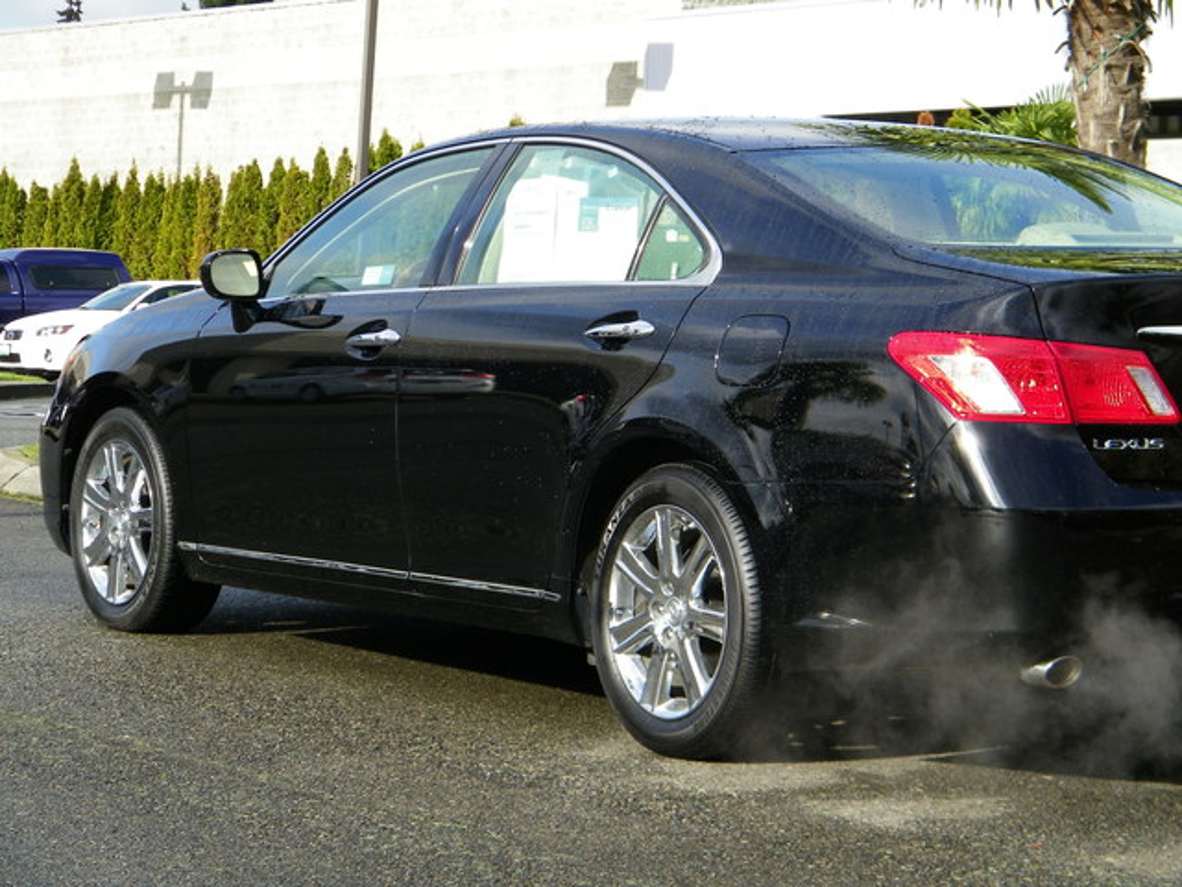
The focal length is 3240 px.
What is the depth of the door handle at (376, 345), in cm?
795.4
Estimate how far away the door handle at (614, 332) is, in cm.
704.0
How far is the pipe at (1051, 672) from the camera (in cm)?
642.1
